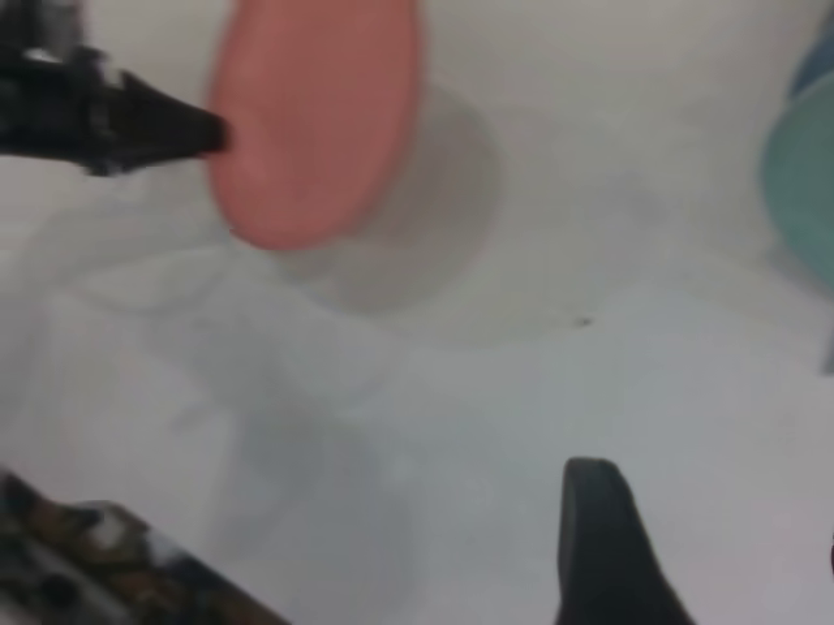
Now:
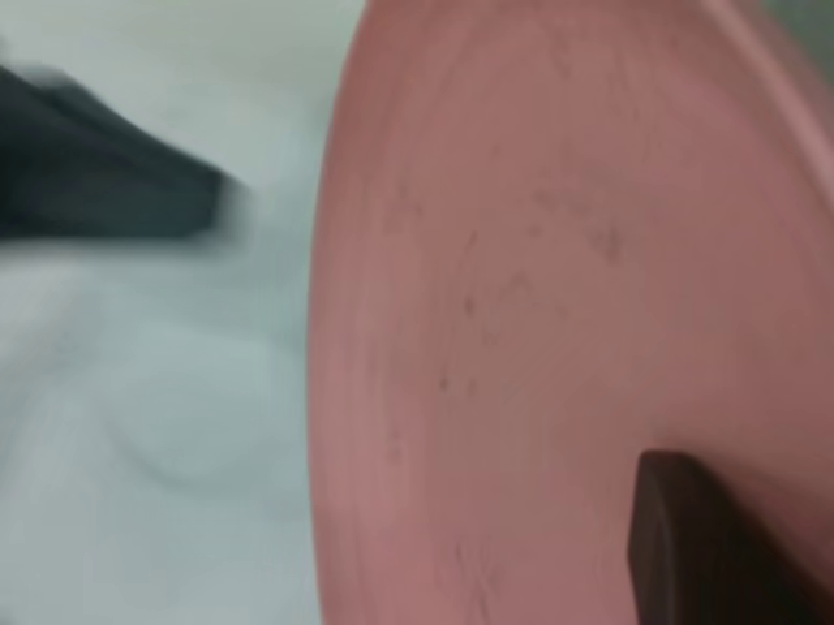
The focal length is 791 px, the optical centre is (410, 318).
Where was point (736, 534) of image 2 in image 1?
on the gripper
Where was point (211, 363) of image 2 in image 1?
[329, 334]
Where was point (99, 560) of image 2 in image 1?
[227, 471]
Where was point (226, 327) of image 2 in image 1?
[342, 309]
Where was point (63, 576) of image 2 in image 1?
[191, 483]
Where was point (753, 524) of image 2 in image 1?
on the gripper
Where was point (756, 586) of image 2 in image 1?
on the gripper
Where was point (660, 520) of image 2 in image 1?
on the gripper
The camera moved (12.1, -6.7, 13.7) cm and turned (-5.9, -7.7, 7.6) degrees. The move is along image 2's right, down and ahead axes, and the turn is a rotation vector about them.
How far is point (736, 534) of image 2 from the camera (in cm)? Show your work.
Match in image 1: it moves with the camera, so can't triangulate
Depth by eye: about 10.0 cm
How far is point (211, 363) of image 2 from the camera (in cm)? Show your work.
Match in image 1: (329, 334)
Lens distortion: small
Without the rotation = (329, 334) rotated by (5.9, 7.7, -7.6) degrees = (433, 256)
Shift in x = 433 - 211 = 222 px
Pixels from centre = 433 - 410 = 23 px
Depth = (focal length * move right - pixels from centre * move ahead) / shift = (791 * 12.1 - 23 * 13.7) / 222 = (9571.1 - 315.1) / 222 = 9256 / 222 = 41.7 cm
